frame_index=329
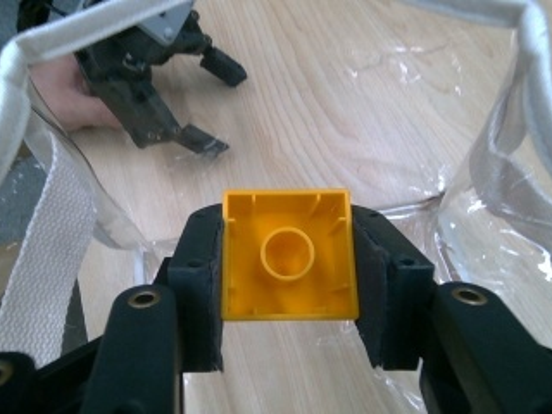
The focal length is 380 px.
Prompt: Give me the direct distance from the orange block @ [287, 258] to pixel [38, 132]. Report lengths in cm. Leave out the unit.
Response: 10.6

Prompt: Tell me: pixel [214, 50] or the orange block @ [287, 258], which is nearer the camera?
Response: orange block @ [287, 258]

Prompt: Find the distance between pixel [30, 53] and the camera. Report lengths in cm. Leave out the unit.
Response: 11.6

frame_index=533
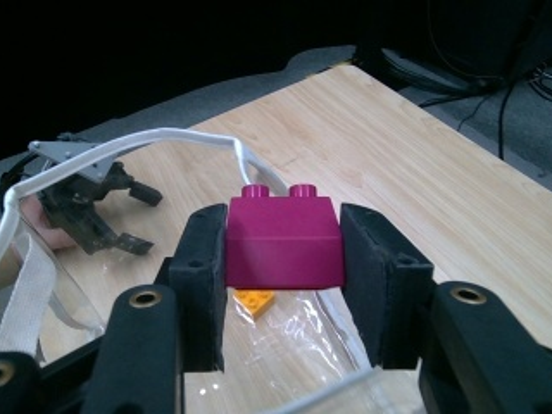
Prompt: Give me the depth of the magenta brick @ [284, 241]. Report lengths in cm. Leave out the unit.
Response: 9.7

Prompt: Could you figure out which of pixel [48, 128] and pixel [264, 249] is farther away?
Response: pixel [48, 128]

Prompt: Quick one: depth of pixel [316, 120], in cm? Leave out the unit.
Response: 59.0

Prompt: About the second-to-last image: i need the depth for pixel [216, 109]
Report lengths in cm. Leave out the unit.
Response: 34.4

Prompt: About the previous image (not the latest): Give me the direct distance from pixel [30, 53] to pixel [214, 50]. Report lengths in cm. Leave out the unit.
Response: 22.1

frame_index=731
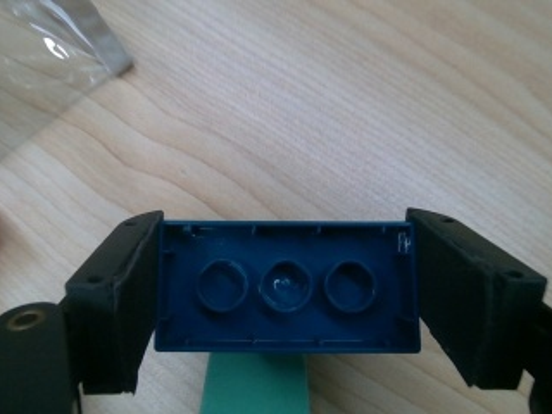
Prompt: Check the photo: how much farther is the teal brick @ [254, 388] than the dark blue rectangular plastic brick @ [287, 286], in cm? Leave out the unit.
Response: 3.3

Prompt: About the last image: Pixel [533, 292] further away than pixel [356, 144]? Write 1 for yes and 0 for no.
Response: 0

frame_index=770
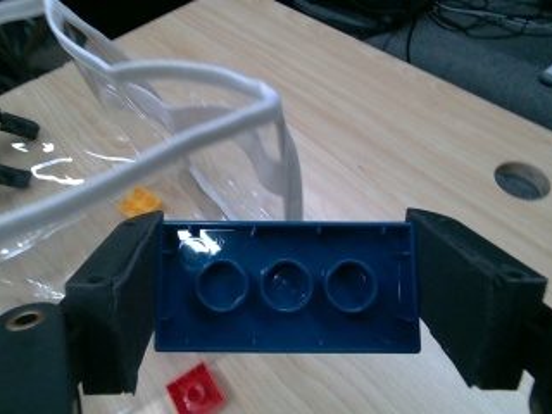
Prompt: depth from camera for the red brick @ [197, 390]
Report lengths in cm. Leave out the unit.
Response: 25.9

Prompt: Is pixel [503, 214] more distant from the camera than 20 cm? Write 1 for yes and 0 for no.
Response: 1

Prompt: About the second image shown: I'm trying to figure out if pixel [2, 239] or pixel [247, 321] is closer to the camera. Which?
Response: pixel [2, 239]

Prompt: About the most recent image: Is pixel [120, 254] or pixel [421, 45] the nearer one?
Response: pixel [120, 254]

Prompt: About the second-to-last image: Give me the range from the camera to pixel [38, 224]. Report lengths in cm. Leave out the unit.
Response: 14.1

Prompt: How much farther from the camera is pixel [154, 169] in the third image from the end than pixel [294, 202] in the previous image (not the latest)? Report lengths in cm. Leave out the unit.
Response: 38.8

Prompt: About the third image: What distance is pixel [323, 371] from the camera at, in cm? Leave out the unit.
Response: 13.3

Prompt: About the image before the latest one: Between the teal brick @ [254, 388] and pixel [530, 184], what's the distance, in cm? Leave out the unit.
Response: 13.0

